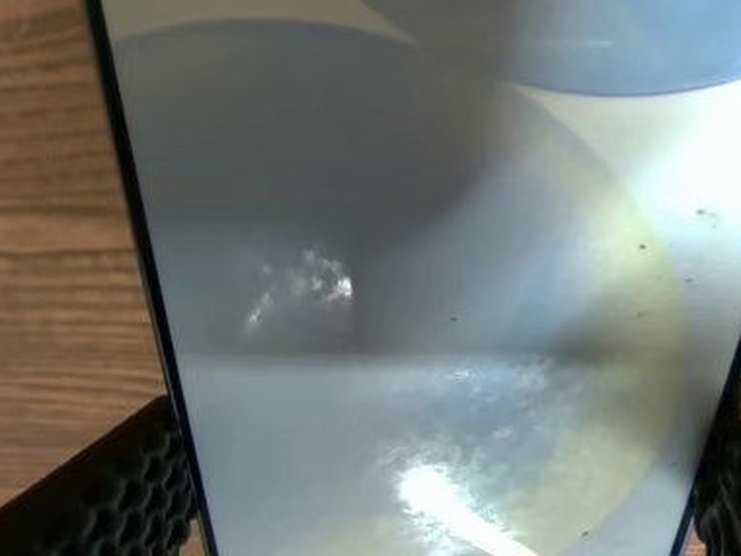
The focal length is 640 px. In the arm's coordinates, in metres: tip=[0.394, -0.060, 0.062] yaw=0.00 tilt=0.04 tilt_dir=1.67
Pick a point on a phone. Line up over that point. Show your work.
Phone: pixel (472, 65)
Where the gripper would land: (415, 430)
Offset right in the image ≈ 0.005 m
Offset up in the image ≈ 0.057 m
Image right, in the arm's axes = (cos(yaw), sin(yaw)) = (cos(0.00), sin(0.00)) = (1.000, 0.000)
Image up, in the arm's axes = (-sin(yaw), cos(yaw)) = (0.000, 1.000)
Move = offset right * image right + offset up * image up = 0.005 * (1.000, 0.000) + 0.057 * (0.000, 1.000) = (0.005, 0.057) m
New position = tip + move = (0.394, -0.060) + (0.005, 0.057) = (0.399, -0.003) m
Length of the move = sqrt(0.005^2 + 0.057^2) = 0.057 m
Lined up already (within 0.02 m)? 0.057 >= 0.02, so no
